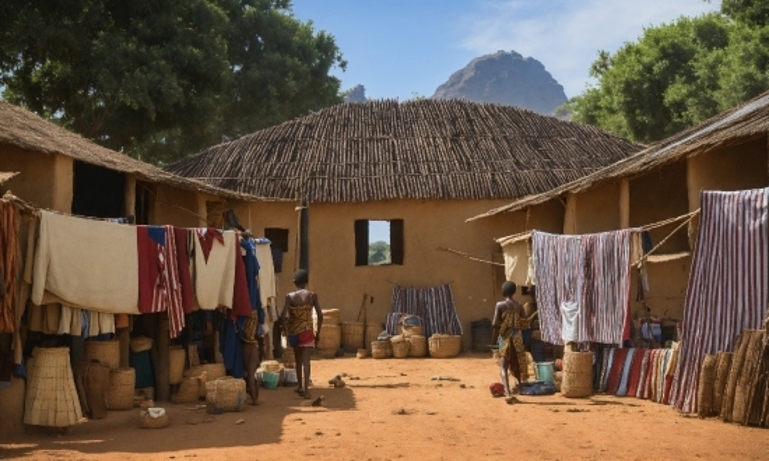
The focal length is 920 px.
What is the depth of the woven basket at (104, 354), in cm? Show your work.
Endpoints: (84, 354), (120, 354)
Real size ≈ 37.2 cm
Apparent size = 120 - 84 = 36 px
Distance = focal length × real size / apparent size = 920 × 37.2 / 36 = 950.7 cm
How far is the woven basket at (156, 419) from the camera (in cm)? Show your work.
Endpoints: (139, 417), (169, 417)
Real size ≈ 29.4 cm
Apparent size = 169 - 139 = 30 px
Distance = focal length × real size / apparent size = 920 × 29.4 / 30 = 901.6 cm
